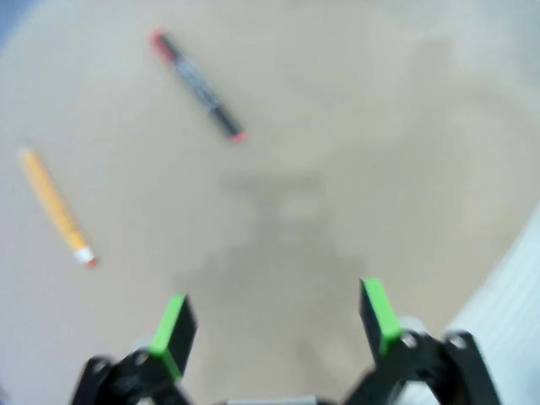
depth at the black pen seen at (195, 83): 0.237 m
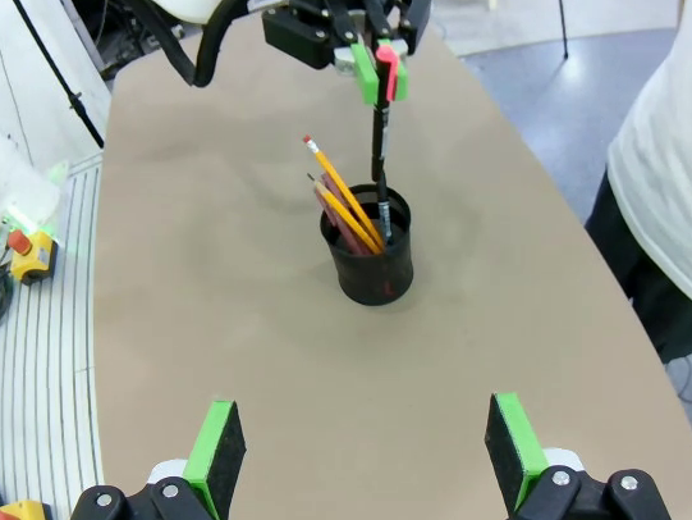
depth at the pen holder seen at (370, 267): 0.418 m
